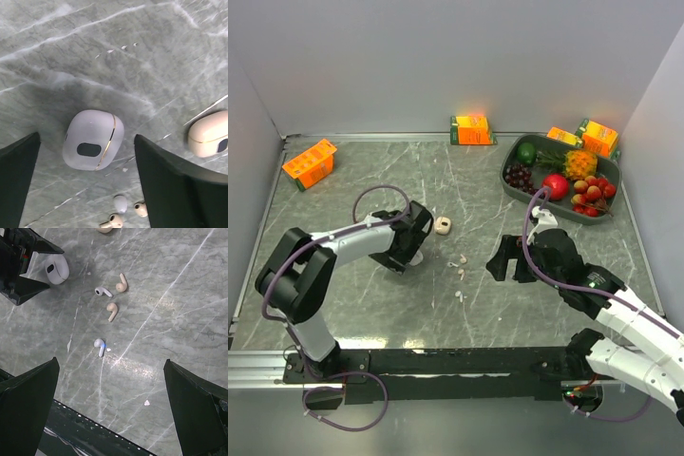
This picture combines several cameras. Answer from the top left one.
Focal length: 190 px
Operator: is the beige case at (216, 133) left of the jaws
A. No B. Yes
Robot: A.
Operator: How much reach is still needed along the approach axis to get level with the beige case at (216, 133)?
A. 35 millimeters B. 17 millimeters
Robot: B.
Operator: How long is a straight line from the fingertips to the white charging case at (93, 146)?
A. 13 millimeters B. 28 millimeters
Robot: A.
